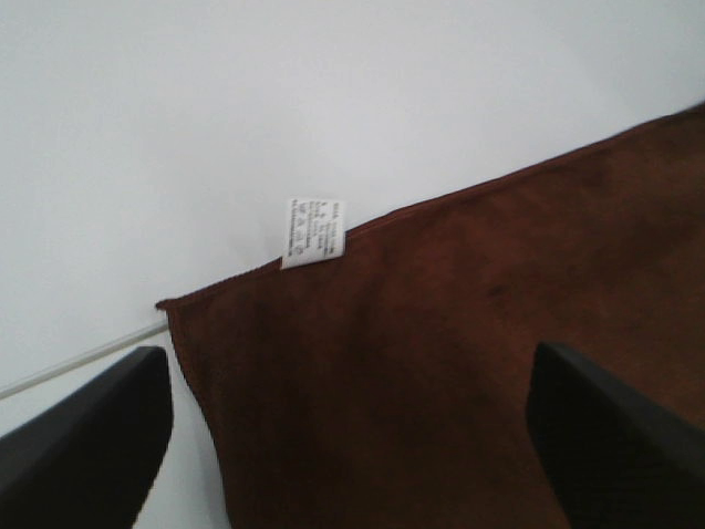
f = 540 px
Input: Is it the spot at (x=283, y=452) or the spot at (x=654, y=31) that's farther from the camera?
Output: the spot at (x=654, y=31)
Input: What's the camera depth reading for the spot at (x=521, y=75)? Give it in cm. No need to be exact.
Output: about 30 cm
Input: Need the farther of the spot at (x=18, y=121) and the spot at (x=187, y=395) from the camera.
Output: the spot at (x=18, y=121)
Input: Determine whether the spot at (x=480, y=154) is located at a distance greater than 11 cm from the camera. (yes/no)
Output: yes
Input: Any idea how far the spot at (x=480, y=154) is from the spot at (x=332, y=83)? Give it in cm. No need to be exact.
Output: about 9 cm
